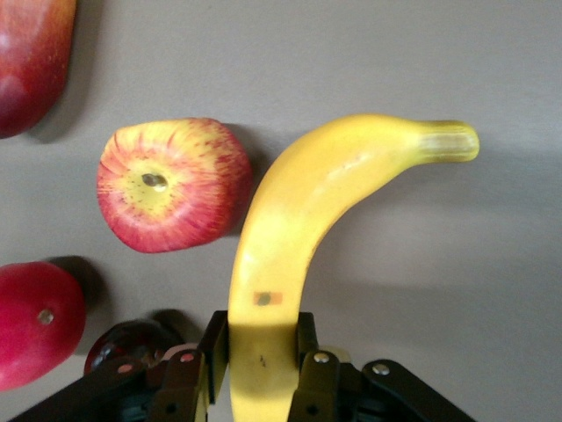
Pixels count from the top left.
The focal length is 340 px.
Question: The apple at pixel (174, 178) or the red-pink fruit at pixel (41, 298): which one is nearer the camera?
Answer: the apple

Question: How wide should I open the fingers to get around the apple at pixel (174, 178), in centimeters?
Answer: 7.4 cm

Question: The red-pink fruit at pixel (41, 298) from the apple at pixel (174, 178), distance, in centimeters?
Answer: 12.3 cm

